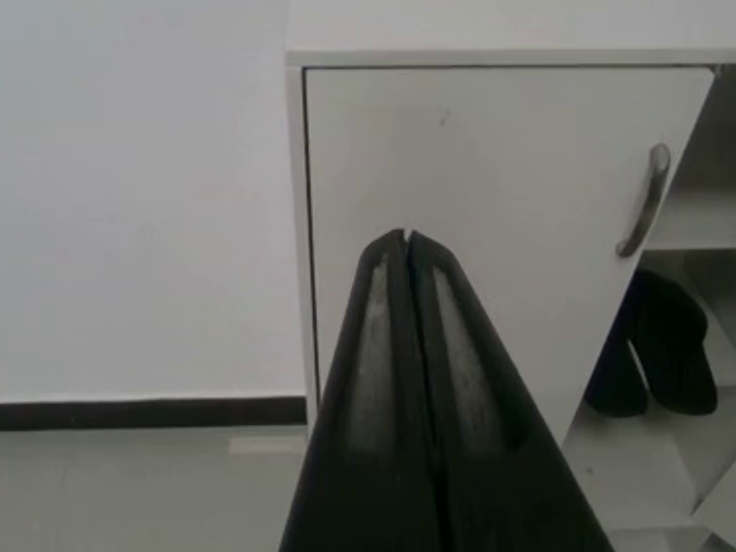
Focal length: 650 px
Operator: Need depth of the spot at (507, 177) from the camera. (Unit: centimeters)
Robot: About 39.1cm.
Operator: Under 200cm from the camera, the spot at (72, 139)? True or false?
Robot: True.
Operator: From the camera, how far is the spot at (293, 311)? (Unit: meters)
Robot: About 0.836m.
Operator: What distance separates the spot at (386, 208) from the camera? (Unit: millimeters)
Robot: About 399mm.
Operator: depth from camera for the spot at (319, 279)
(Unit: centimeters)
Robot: About 43.3cm.
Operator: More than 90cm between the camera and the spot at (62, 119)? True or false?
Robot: False.
